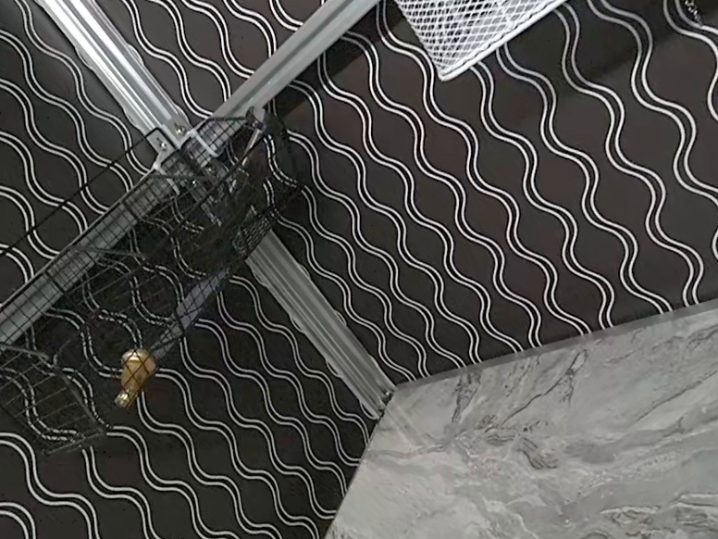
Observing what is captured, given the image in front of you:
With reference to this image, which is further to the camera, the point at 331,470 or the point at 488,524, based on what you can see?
the point at 331,470

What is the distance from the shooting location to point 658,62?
544 mm

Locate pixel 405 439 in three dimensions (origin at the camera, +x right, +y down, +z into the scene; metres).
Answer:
(0.051, 0.189, 0.724)

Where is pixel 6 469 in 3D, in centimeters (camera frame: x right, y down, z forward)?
(-32.1, 16.9, 51.9)

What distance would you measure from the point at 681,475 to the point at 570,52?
0.333 m

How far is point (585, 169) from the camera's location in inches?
24.18

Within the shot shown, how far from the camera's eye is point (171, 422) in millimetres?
656

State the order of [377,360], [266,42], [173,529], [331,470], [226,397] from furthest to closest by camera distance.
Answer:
[377,360] > [331,470] > [226,397] > [266,42] > [173,529]

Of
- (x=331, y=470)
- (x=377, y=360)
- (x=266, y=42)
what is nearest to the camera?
(x=266, y=42)

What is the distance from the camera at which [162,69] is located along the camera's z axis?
74.2cm

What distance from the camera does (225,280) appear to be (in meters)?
0.662

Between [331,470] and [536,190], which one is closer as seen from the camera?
[536,190]

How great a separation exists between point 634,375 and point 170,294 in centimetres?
48.6

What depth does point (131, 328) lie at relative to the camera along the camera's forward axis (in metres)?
0.654

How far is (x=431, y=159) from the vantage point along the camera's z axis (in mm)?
672

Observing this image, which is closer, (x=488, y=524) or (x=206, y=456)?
(x=488, y=524)

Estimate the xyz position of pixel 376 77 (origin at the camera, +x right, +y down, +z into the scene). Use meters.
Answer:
(0.013, -0.179, 0.648)

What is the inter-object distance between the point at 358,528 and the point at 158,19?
574 mm

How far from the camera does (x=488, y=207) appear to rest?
26.60 inches

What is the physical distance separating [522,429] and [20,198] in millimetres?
549

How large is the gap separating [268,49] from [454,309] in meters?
0.353

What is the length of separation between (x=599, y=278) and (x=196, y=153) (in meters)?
0.469

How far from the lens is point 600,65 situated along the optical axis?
1.844 ft
